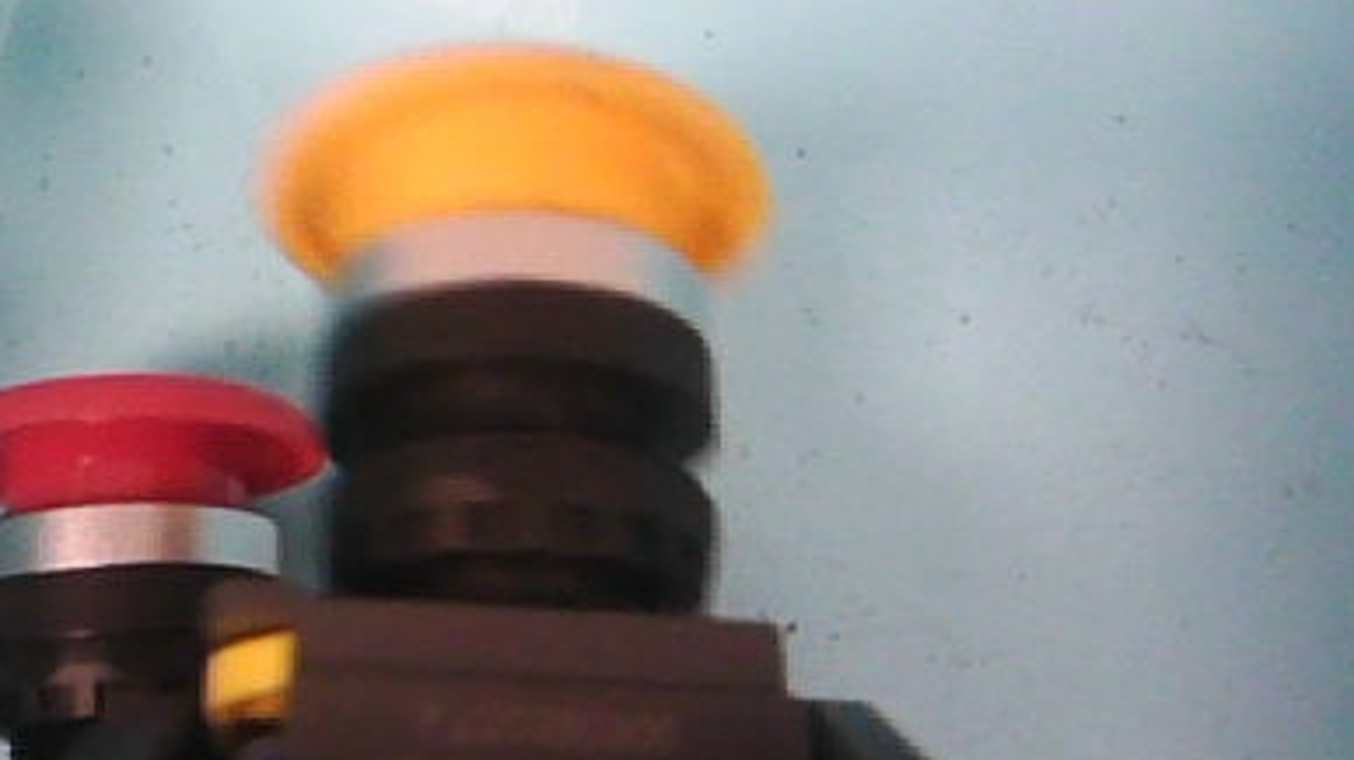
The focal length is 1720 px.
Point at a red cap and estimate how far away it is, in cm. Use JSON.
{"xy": [96, 439], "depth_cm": 15.9}
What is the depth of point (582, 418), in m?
0.12
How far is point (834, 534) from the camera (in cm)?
18.8
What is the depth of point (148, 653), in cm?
15.2
